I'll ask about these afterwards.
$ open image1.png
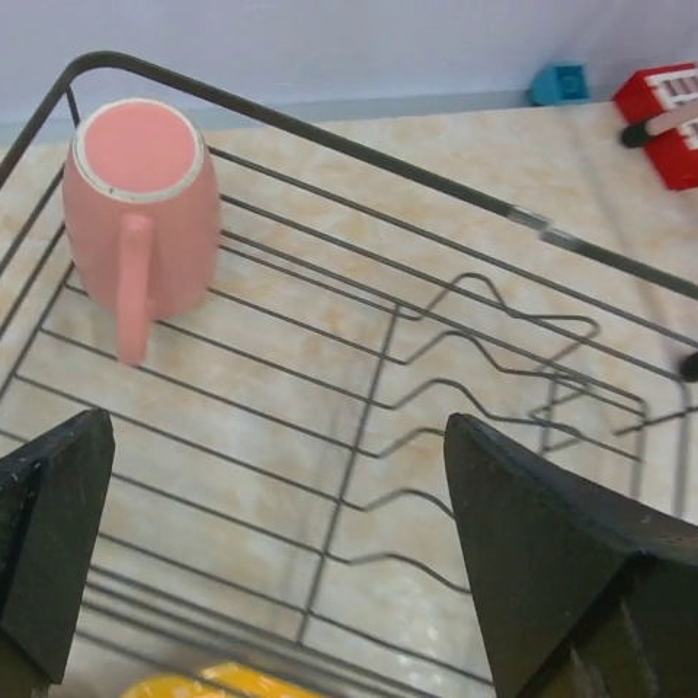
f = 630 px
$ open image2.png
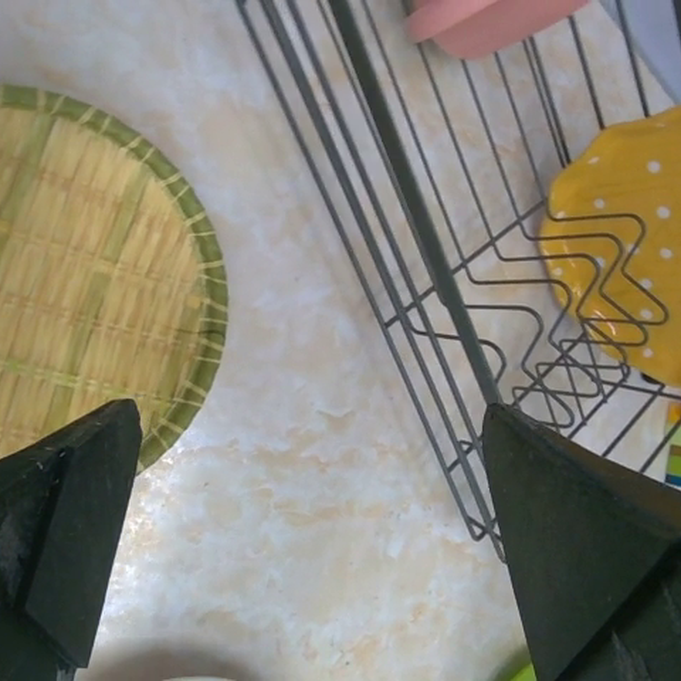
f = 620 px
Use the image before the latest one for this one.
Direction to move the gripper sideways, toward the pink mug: left.
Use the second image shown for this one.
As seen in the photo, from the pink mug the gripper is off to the left.
